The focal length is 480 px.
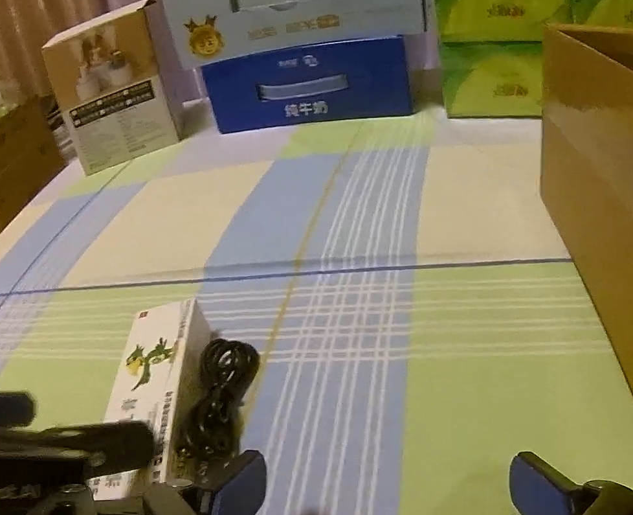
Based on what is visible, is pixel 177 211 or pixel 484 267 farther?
pixel 177 211

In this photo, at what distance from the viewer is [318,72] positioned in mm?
492

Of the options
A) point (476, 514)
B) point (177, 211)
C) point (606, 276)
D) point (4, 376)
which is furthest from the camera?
point (177, 211)

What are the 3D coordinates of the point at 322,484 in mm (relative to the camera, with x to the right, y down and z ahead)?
(0, 91, 182)

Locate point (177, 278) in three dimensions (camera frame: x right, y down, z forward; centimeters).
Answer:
(-9.9, 1.2, 33.7)

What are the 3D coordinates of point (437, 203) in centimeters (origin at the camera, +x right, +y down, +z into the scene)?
(8.6, -4.0, 34.0)

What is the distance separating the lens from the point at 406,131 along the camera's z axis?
0.463 metres

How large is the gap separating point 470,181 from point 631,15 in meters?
0.246

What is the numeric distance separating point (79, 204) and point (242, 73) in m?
0.228

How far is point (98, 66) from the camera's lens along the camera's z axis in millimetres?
501

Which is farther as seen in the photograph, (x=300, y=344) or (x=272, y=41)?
(x=272, y=41)

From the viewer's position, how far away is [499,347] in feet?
0.728

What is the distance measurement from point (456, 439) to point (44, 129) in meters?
1.476

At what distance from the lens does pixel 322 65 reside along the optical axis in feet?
1.595

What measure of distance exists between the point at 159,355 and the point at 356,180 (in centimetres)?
22.6

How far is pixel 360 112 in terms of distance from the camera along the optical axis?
1.658 feet

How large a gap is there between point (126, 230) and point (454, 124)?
1.066 ft

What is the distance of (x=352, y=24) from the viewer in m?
0.453

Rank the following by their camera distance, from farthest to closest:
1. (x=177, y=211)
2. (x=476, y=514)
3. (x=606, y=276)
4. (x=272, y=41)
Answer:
(x=272, y=41) → (x=177, y=211) → (x=606, y=276) → (x=476, y=514)

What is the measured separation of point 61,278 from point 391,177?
0.957ft

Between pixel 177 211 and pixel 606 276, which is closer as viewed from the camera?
pixel 606 276

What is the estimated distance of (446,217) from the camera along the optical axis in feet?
1.063

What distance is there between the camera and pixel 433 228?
0.316 meters
